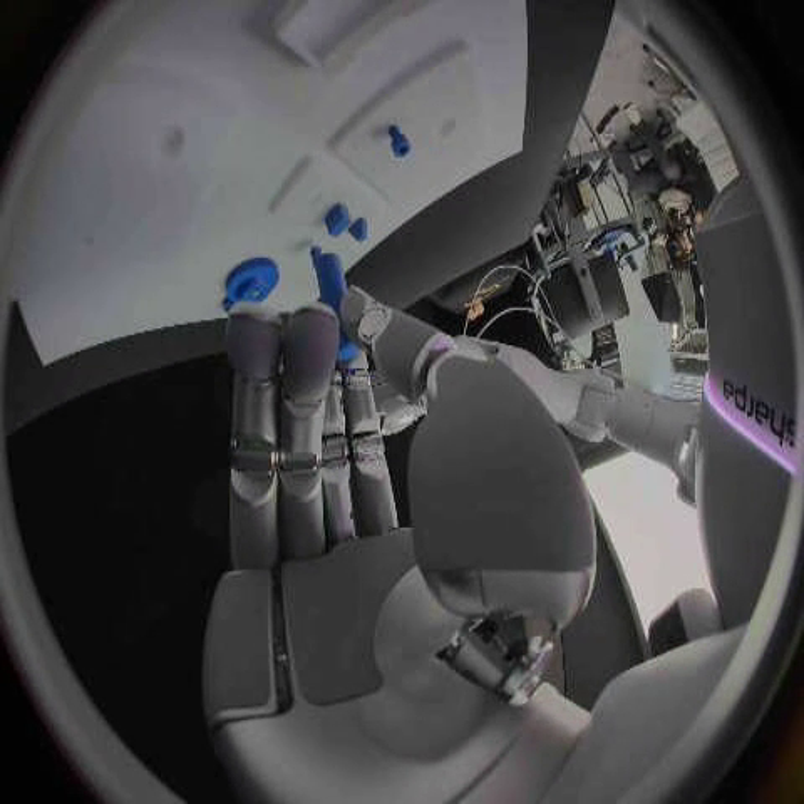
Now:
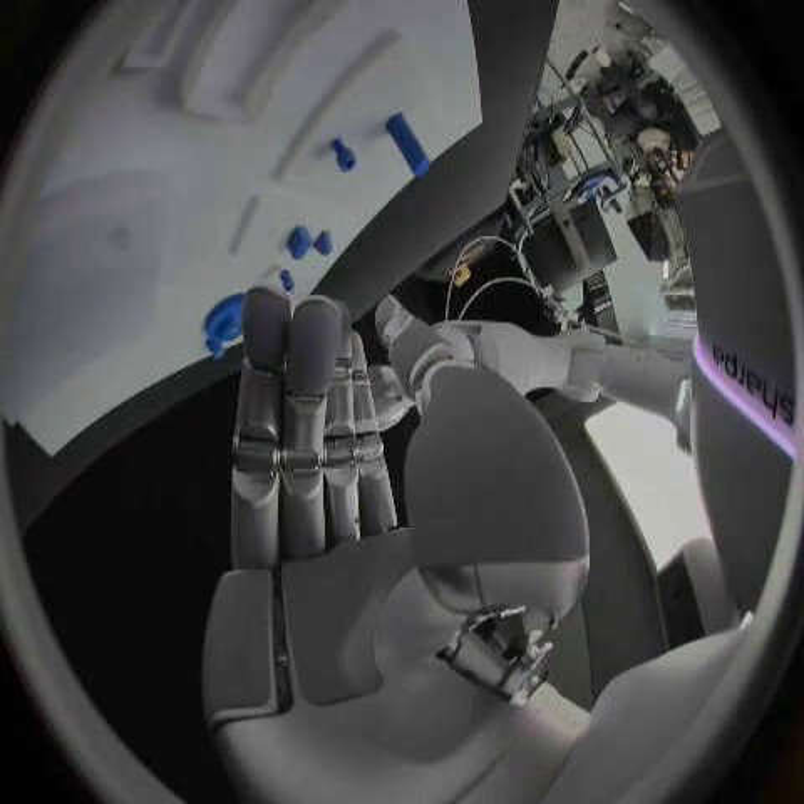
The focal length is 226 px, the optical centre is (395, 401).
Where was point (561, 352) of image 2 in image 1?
[572, 387]
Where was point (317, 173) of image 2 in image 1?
[369, 153]
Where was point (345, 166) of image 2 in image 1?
[398, 152]
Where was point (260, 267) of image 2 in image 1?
[295, 235]
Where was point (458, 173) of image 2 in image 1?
[492, 196]
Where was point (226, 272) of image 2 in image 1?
[261, 229]
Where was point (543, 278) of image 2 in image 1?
[556, 322]
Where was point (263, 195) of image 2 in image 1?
[315, 159]
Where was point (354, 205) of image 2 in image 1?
[394, 200]
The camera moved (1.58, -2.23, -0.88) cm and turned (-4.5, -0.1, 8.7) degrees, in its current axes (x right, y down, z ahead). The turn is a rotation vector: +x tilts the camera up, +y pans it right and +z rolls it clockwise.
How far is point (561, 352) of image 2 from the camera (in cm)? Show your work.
Match in image 1: (572, 387)
Lens distortion: too large to triangulate
Depth ≈ 34.5 cm
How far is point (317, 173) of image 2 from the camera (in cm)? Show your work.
Match in image 1: (369, 153)
Lens distortion: too large to triangulate
Depth ≈ 13.6 cm
